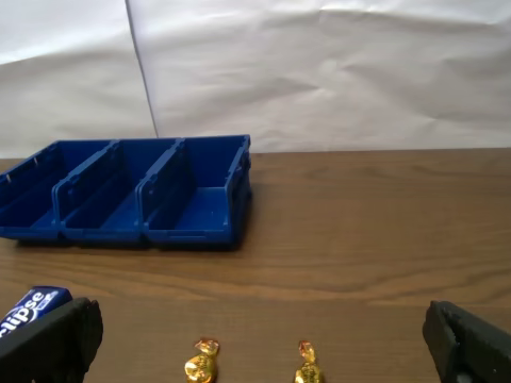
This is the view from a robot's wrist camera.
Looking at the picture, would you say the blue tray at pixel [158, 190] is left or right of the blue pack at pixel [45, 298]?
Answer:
Right.
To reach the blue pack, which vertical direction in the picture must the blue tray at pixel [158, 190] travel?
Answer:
Down.
